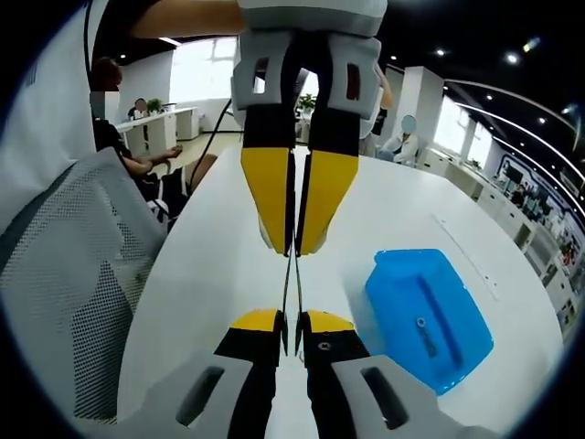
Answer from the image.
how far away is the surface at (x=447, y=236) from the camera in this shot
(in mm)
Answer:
Looks like 346 millimetres.
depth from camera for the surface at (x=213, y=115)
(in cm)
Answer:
Roughly 370.5 centimetres.
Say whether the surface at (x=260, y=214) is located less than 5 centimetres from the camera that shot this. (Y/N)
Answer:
N
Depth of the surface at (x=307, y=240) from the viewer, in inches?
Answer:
It's about 3.2 inches away.
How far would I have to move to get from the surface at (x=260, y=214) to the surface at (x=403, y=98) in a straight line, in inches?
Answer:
That's roughly 192.9 inches.
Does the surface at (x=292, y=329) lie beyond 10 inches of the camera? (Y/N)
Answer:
N
